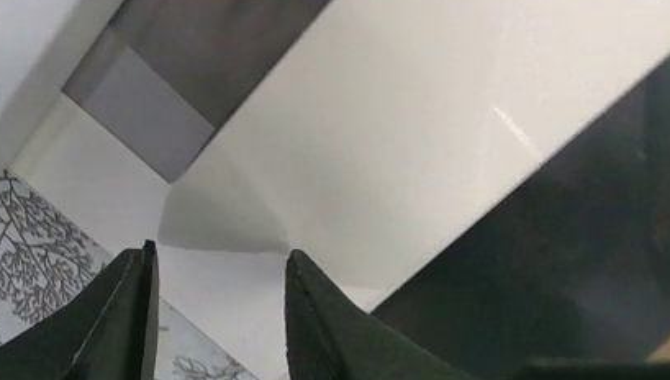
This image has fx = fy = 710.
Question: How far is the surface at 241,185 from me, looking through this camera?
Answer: Roughly 151 mm from the viewpoint.

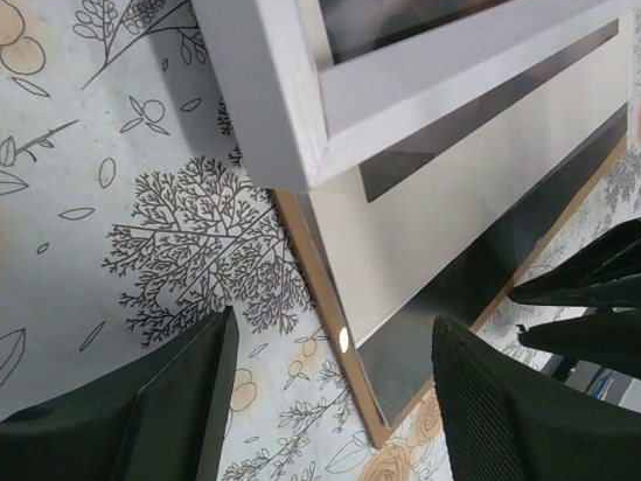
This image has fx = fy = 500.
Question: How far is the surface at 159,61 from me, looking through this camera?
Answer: Roughly 130 mm from the viewpoint.

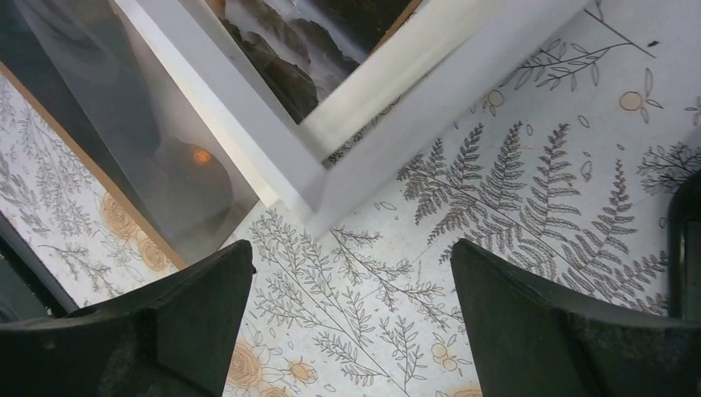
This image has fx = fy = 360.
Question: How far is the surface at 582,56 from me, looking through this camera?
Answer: Roughly 157 mm from the viewpoint.

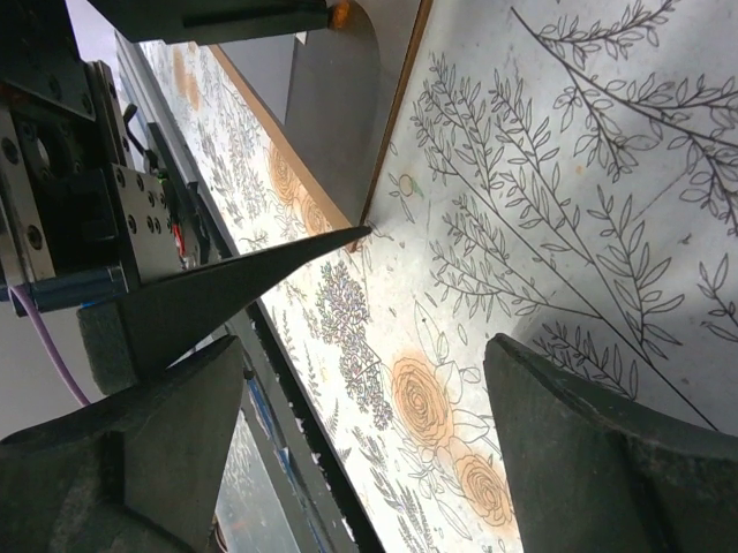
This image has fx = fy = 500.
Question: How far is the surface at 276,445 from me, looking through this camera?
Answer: Roughly 392 mm from the viewpoint.

